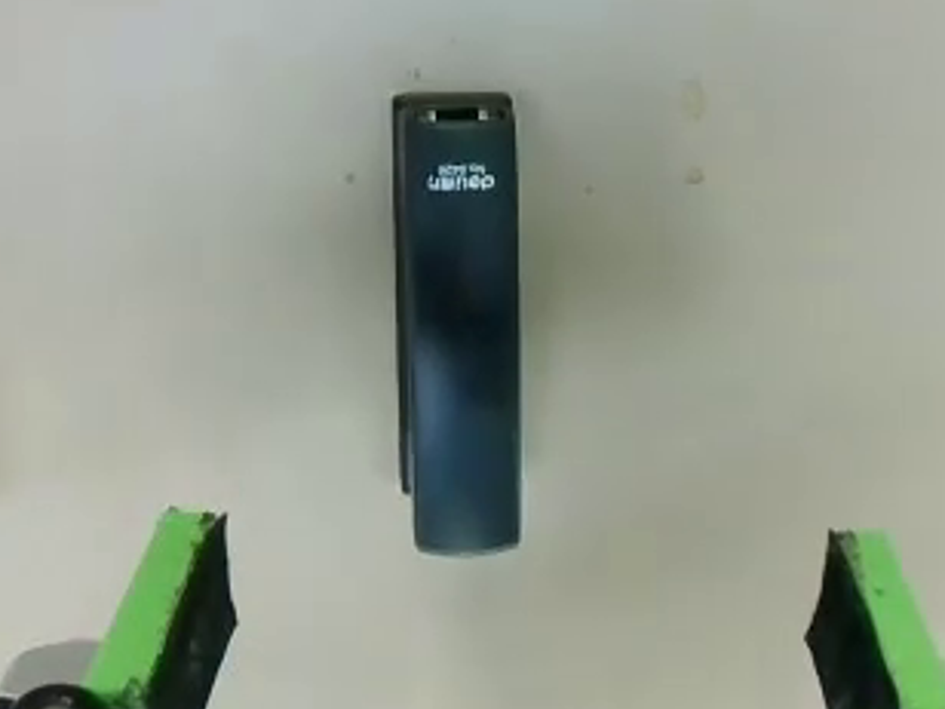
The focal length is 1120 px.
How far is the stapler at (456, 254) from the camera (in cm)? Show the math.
True size: about 11.5 cm
Opposite edges: (454, 92), (461, 553)
Apparent size = sqrt((461 - 454)^2 + (553 - 92)^2) = 461 px
Depth = focal length * true size / apparent size = 1120 * 11.5 / 461 = 27.9 cm
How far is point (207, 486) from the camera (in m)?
0.318
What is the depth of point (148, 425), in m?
0.314
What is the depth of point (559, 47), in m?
0.284
